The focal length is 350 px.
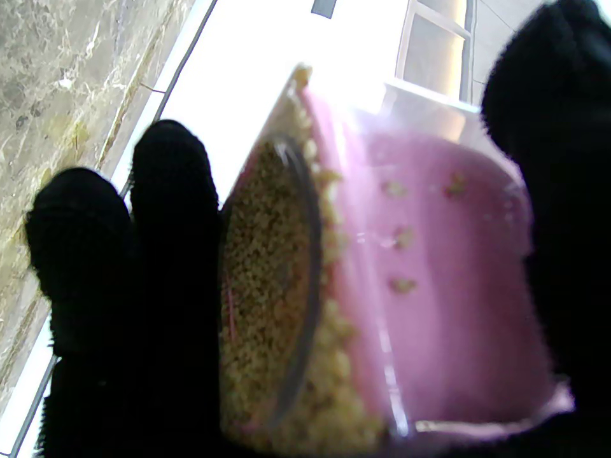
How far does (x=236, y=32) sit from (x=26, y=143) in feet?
1.355

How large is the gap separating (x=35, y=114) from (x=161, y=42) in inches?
11.40

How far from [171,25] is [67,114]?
0.281 metres

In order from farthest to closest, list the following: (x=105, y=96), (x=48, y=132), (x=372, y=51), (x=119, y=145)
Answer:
(x=372, y=51) → (x=119, y=145) → (x=105, y=96) → (x=48, y=132)

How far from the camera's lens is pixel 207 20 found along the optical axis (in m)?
0.558

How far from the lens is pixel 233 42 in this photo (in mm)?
555

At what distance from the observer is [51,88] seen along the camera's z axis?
0.259 m

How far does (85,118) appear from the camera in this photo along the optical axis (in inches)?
13.15

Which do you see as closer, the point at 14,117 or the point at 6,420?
the point at 14,117

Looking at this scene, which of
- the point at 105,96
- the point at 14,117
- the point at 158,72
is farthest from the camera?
the point at 158,72

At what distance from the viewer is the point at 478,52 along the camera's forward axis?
0.659 m

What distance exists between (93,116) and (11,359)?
26.0cm

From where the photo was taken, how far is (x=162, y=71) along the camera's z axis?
1.724ft

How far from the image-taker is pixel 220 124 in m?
0.513

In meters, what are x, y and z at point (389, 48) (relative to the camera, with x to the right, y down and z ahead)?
(0.147, -0.315, 0.610)

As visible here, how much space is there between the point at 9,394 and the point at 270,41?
0.587 m

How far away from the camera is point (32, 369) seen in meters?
0.381

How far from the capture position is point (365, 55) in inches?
23.43

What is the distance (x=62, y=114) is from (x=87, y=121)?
0.052m

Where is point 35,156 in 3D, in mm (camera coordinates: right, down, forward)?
(-215, -57, 267)

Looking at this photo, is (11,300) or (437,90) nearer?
(11,300)

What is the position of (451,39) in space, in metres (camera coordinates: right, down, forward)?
(0.270, -0.352, 0.648)
